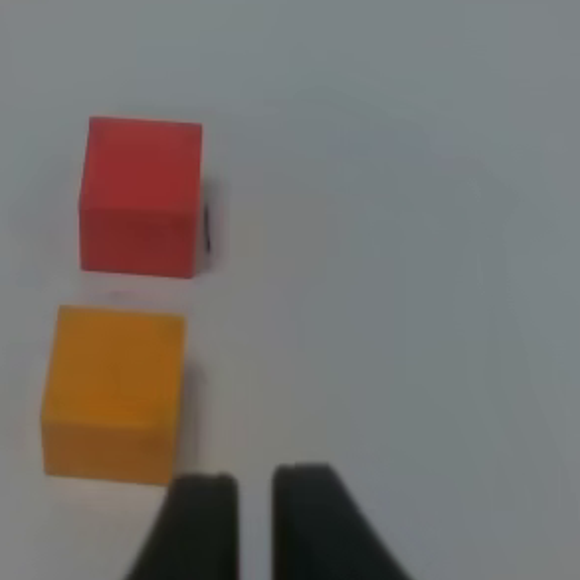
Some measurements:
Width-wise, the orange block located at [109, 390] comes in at 1.6 inches.
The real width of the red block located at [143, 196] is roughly 1.6 inches.
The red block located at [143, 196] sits 15.9 inches from the camera.
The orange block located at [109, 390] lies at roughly 14.2 inches from the camera.
